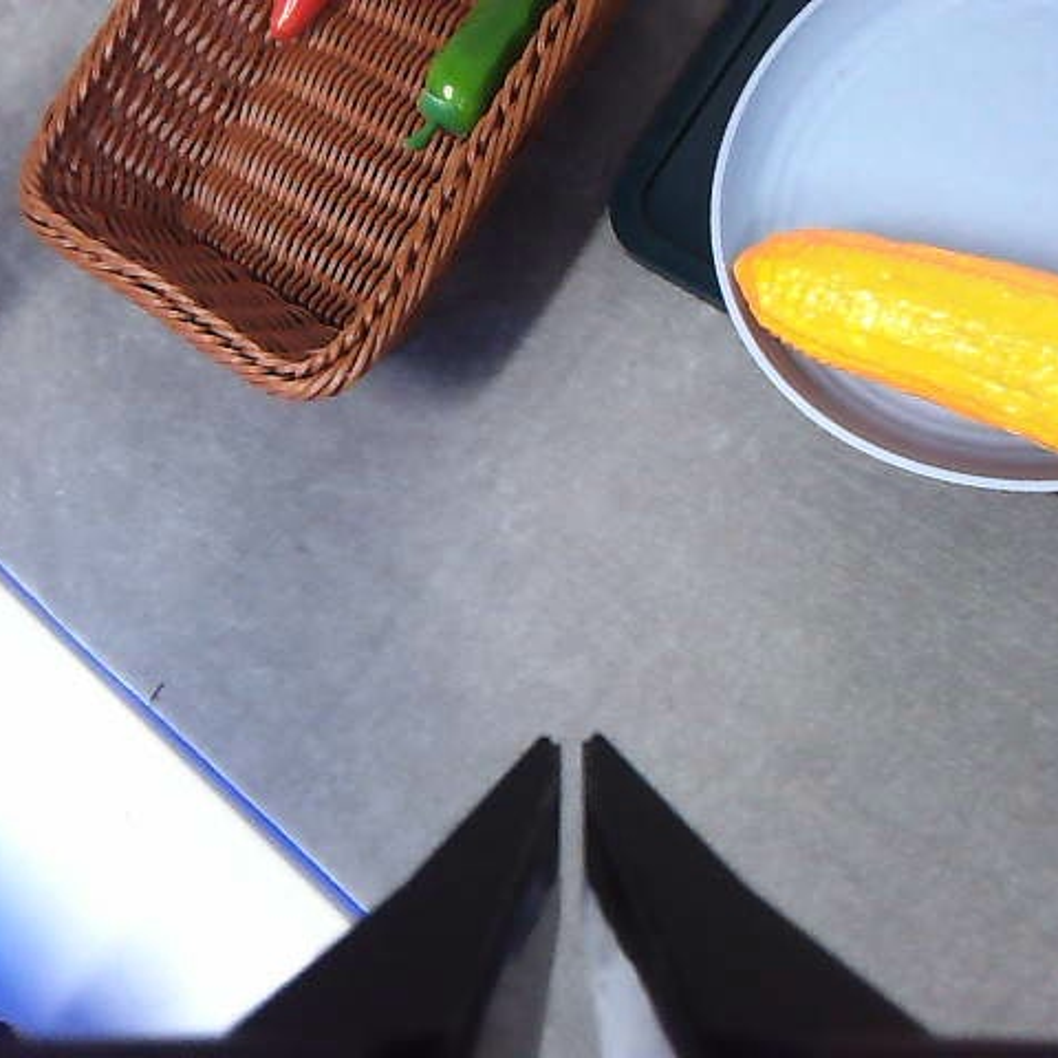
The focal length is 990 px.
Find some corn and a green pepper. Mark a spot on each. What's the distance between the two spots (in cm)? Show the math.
Corn: at (968, 336), depth ≈ 28.3 cm
Green pepper: at (472, 67), depth ≈ 36.5 cm
Difference in the image plane ≈ 18.7 cm
Depth difference = 36.5 − 28.3 = 8.2 cm
Distance = √(difference in the image plane² + depth difference²) = √(18.7² + 8.2²) = 20.4 cm
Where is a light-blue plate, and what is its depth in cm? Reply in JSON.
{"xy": [990, 113], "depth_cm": 33.7}
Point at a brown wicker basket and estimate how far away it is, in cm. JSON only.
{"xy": [274, 186], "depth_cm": 42.8}
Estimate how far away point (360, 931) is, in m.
0.077
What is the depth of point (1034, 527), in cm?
31.5
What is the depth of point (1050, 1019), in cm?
28.9
